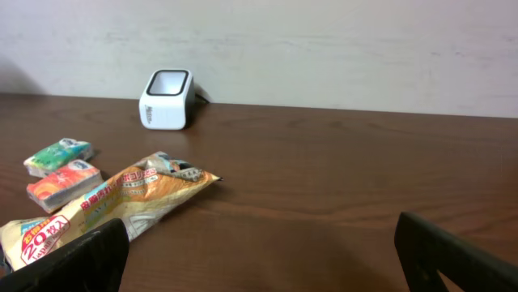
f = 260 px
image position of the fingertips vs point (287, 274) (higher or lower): higher
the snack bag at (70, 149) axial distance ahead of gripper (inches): 11.0
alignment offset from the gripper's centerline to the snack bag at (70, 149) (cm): 28.1 to the left, 9.7 down
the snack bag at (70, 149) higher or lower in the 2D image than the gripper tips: higher
